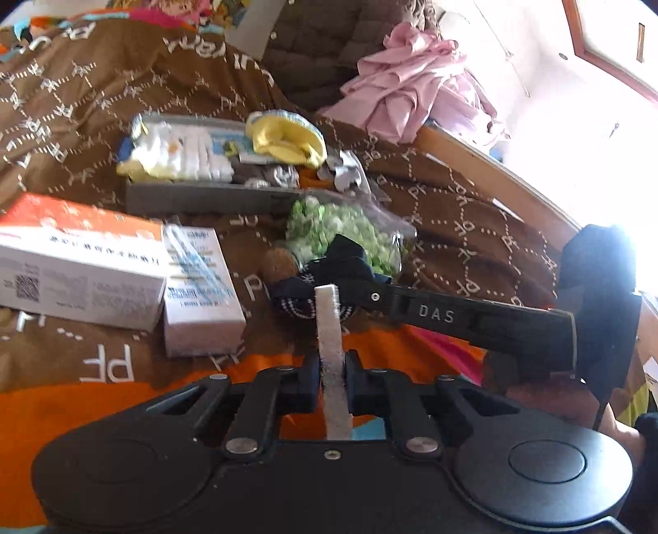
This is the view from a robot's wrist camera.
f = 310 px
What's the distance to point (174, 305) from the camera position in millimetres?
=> Around 173 millimetres.
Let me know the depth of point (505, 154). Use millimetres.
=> Around 2462 millimetres.
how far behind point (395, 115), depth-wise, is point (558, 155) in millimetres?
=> Around 1485 millimetres.
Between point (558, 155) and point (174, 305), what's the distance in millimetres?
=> Around 3086 millimetres.
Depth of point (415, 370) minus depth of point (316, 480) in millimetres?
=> Around 198 millimetres.
